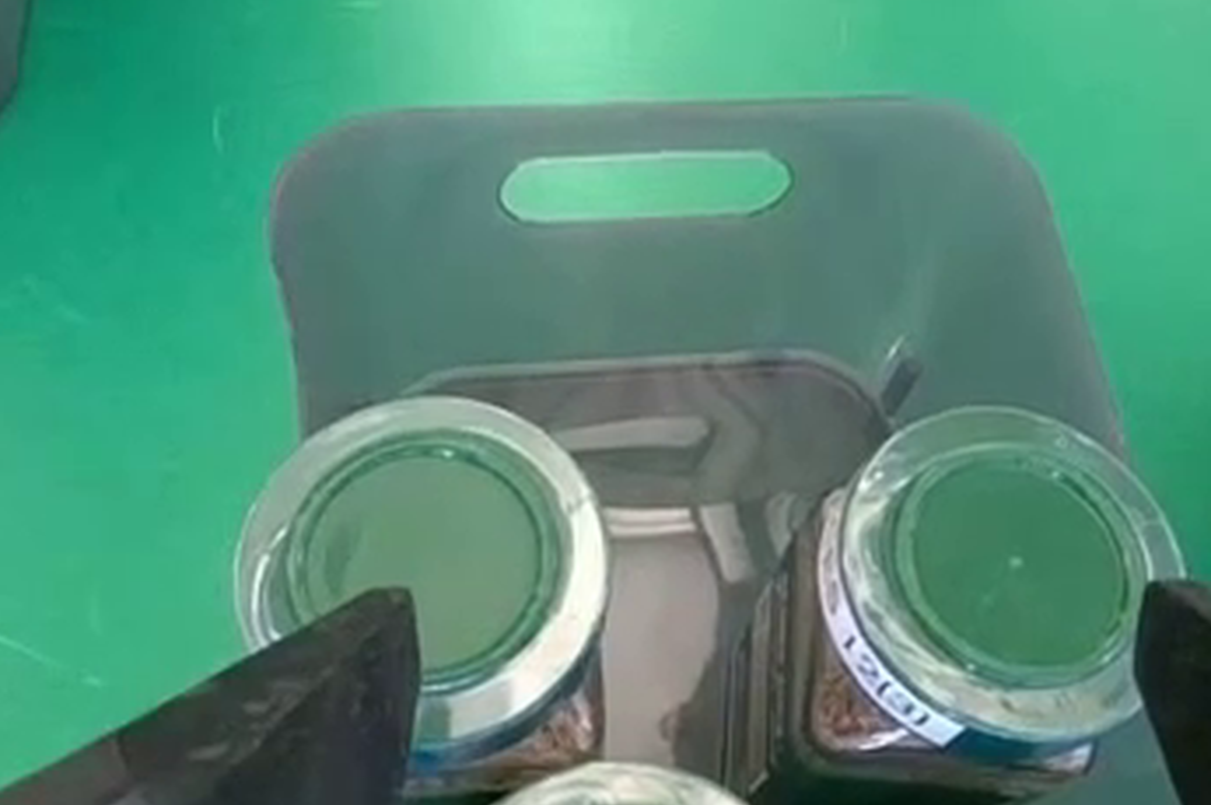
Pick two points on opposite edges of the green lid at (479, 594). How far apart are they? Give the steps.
Physical size ≈ 4.5 cm
Endpoints: (287, 463), (585, 666)
Size in the image = sqrt((585 - 287)^2 + (666 - 463)^2) = 361 px
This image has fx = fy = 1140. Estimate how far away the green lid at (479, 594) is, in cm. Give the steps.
Depth = focal length * physical size / size in the image = 1140 * 4.5 / 361 = 14.2 cm
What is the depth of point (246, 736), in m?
0.072
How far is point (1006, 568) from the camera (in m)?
0.143
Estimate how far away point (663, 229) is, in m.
0.232
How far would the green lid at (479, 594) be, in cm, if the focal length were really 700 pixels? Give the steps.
Depth = focal length * physical size / size in the image = 700 * 4.5 / 361 = 8.7 cm
